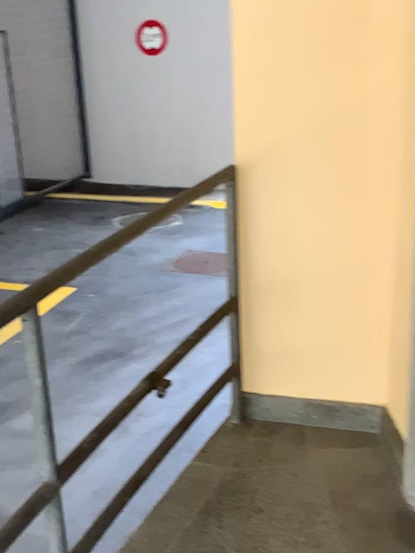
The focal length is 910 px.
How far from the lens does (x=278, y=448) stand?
10.4 ft

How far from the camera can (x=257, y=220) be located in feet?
10.3

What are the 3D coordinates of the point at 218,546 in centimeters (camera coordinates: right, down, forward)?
(3, 77, 256)

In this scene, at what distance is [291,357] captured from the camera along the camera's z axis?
129 inches

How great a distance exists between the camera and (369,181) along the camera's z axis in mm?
3004

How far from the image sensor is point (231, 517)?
107 inches

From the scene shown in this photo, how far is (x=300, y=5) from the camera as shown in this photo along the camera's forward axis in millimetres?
2913

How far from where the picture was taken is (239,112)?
306 centimetres

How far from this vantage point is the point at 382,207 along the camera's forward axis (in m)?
3.01

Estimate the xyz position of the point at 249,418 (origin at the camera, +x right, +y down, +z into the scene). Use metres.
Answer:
(0.15, 0.52, 3.35)

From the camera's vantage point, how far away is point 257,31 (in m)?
2.97
